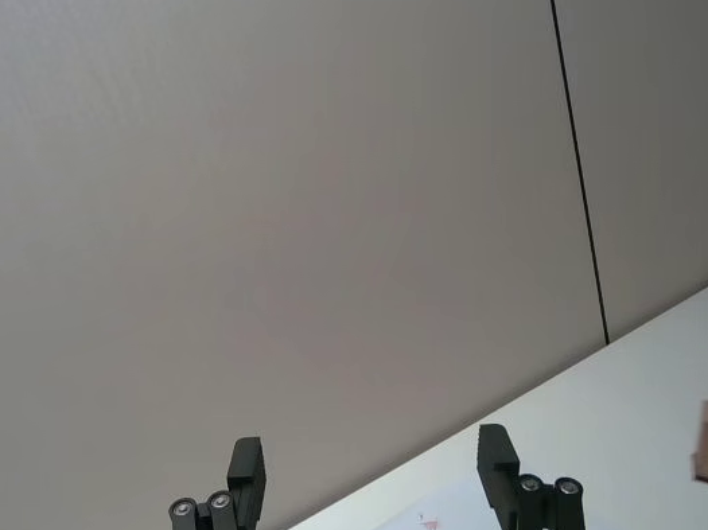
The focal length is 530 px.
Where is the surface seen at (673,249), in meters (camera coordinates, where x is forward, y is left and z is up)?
(0.629, -0.376, 0.018)

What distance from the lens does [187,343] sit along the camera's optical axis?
1.319 feet

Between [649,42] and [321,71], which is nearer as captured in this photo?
[321,71]

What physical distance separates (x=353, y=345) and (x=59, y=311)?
0.762 ft

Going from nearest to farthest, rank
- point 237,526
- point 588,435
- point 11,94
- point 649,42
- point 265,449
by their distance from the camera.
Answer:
point 237,526, point 11,94, point 588,435, point 265,449, point 649,42

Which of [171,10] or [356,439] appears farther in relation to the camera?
[356,439]

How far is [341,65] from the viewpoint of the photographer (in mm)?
424

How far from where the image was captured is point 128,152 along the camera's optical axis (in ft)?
1.20

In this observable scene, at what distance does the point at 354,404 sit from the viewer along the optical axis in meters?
0.47

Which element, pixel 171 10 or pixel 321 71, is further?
pixel 321 71

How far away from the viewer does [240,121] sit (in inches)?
15.60

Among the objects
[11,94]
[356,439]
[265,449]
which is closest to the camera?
[11,94]

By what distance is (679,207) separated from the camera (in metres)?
0.62

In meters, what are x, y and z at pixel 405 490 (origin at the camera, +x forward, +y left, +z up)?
(0.381, -0.038, -0.164)

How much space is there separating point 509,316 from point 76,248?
0.40 m

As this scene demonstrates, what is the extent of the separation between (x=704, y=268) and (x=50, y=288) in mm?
709

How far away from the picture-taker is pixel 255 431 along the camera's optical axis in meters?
0.44

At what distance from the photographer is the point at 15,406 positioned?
1.172ft

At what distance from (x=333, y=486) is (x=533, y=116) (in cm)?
39.5

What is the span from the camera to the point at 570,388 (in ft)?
1.47

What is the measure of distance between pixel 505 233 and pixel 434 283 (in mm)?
91

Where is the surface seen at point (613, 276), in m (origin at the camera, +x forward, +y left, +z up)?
(0.591, -0.286, -0.013)

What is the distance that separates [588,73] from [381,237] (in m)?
0.28
